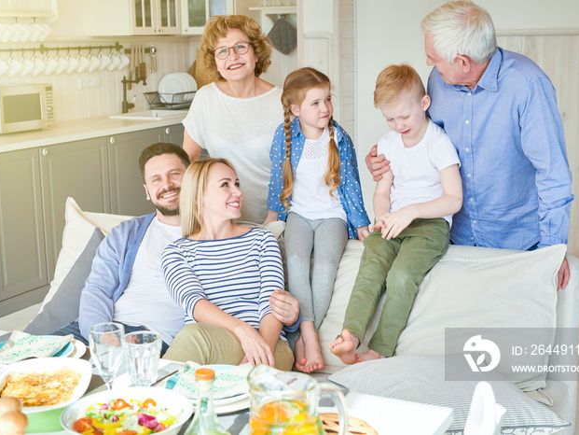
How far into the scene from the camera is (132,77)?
5554mm

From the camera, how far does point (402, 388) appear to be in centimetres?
177

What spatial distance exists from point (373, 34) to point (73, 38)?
2.15 meters

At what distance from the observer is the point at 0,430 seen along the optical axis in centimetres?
104

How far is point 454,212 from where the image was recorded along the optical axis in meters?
2.23

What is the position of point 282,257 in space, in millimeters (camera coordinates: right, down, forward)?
(-23, 137, 2416)

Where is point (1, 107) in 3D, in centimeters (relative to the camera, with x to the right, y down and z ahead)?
(-171, -65, 416)

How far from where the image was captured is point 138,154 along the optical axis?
4829mm

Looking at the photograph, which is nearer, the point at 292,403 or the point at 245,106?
the point at 292,403

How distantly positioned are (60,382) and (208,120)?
151cm

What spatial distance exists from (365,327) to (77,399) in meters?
1.01

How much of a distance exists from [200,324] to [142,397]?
0.66 m

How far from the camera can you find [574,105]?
4281mm

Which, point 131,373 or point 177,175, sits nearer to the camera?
point 131,373

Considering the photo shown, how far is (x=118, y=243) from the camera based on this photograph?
232 centimetres

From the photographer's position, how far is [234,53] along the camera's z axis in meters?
2.56

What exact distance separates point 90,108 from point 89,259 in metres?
3.04

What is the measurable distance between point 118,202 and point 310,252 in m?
2.67

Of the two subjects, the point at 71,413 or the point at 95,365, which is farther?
the point at 95,365

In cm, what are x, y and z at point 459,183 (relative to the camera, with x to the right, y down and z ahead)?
(55, -11, 224)

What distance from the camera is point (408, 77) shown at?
2230mm

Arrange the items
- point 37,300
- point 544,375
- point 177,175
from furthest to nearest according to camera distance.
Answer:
1. point 37,300
2. point 177,175
3. point 544,375

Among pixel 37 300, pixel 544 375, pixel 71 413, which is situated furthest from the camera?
pixel 37 300
